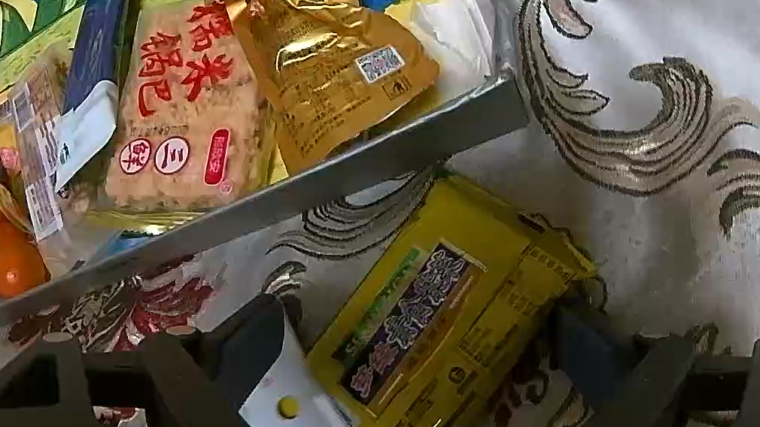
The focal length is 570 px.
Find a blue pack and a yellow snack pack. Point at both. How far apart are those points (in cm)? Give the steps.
Blue pack: at (94, 52), depth ≈ 24.1 cm
Yellow snack pack: at (448, 316), depth ≈ 15.2 cm
Offset in the image plane ≈ 19.4 cm
Depth offset = 24.1 - 15.2 = 8.9 cm
Distance = √(offset in the image plane² + depth offset²) = √(19.4² + 8.9²) = 21.3 cm
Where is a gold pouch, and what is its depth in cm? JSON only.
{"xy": [327, 60], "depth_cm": 18.6}
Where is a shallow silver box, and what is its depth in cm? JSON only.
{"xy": [425, 128], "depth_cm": 16.4}
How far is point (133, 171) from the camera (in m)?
0.202
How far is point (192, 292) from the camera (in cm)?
20.1
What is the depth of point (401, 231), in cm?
17.4
